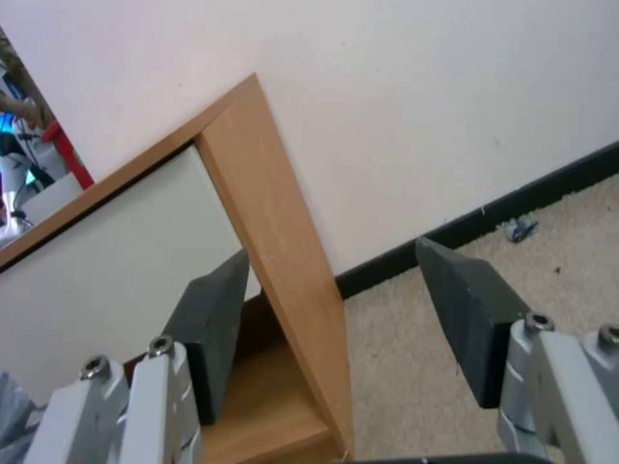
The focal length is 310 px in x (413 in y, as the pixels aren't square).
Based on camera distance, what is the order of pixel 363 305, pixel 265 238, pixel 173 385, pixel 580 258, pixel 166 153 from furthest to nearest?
pixel 363 305
pixel 580 258
pixel 265 238
pixel 166 153
pixel 173 385

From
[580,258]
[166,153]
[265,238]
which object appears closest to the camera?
[166,153]

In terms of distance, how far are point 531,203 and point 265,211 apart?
0.596m

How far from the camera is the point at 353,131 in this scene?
644 millimetres

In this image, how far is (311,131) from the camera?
64.6cm

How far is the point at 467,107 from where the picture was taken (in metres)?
0.616

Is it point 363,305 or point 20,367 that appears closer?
point 20,367

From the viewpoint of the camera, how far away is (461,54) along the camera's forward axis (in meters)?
0.582

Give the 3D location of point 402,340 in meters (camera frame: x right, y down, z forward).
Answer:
(0.183, 0.158, 0.625)

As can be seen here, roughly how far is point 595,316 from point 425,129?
0.362 meters

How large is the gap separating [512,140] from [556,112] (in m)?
0.086

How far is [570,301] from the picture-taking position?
51.3 cm

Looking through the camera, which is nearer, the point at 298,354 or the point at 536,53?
the point at 298,354

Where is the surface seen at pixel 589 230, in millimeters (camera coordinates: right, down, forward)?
(527, -7, 586)

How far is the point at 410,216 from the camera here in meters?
0.709

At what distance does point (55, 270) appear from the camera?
37.5 cm

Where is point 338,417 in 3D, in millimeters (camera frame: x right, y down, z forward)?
(45, 216, 495)

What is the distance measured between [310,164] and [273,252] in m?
0.285

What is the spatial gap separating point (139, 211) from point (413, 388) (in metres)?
0.473

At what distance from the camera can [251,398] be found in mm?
607

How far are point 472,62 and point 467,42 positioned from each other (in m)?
0.030

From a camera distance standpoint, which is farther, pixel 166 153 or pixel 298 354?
pixel 298 354

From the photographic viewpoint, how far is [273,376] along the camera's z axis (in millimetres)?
623
